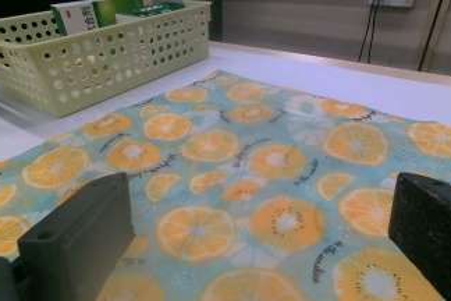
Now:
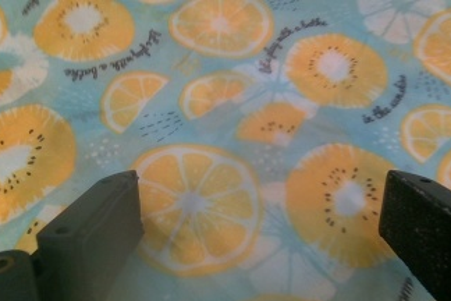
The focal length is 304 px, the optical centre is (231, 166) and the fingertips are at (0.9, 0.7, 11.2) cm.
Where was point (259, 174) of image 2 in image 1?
[234, 215]
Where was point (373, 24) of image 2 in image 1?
[297, 137]
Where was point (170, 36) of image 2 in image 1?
[181, 156]
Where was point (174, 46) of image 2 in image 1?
[183, 160]
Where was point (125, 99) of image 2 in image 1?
[158, 186]
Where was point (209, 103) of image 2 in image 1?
[204, 185]
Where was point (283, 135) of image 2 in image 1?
[247, 195]
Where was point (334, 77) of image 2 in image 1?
[276, 164]
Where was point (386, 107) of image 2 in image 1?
[306, 176]
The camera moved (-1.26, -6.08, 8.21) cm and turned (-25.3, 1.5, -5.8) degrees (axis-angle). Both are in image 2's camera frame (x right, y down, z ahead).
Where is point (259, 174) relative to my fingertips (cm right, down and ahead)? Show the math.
In image 1: (234, 215)
Lens distortion: small
With the camera's turn undone = (234, 215) rotated by (25.3, -1.5, 5.8) degrees = (228, 78)
Disparity in y = 78 − 174 = -96 px
Pixels from centre = 78 − 166 = -88 px
Depth = (focal length × move down − pixels from centre × move ahead) / disparity = (304 × (-6.08) − (-88) × 8.21) / (-96) = (-1848.32 − (-722.48)) / (-96) = -1125.84 / (-96) = 11.7 cm
Right of the camera = (x − centre x) × depth / focal length = (259 − 231) × 11.7 / 304 = 1.1 cm
Down from the camera = (y − centre y) × depth / focal length = (174 − 166) × 11.7 / 304 = 0.3 cm
Offset = (right, down, depth) − fingertips = (1.1, 0.3, 11.7) − (0.9, 0.7, 11.2) = (0.2, -0.4, 0.5) cm
If I closed now, would that point be between the fingertips? maybe
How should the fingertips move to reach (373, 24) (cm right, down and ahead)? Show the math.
In image 1: (297, 137)
Lens distortion: small
With the camera's turn undone = (297, 137) rotated by (25.3, -1.5, 5.8) degrees = (308, -6)
Disparity in x = 308 − 373 = -65 px
Pixels from centre = 308 − 231 = 77 px
Depth = (focal length × move right − pixels from centre × move ahead) / disparity = (304 × (-1.26) − 77 × 8.21) / (-65) = (-383.04 − 632.17) / (-65) = -1015.21 / (-65) = 15.6 cm
Right of the camera = (x − centre x) × depth / focal length = (373 − 231) × 15.6 / 304 = 7.3 cm
Down from the camera = (y − centre y) × depth / focal length = (24 − 166) × 15.6 / 304 = -7.3 cm
Offset = (right, down, depth) − fingertips = (7.3, -7.3, 15.6) − (0.9, 0.7, 11.2) = (6.4, -8.0, 4.4) cm
If I closed now, would that point be between the fingertips? no
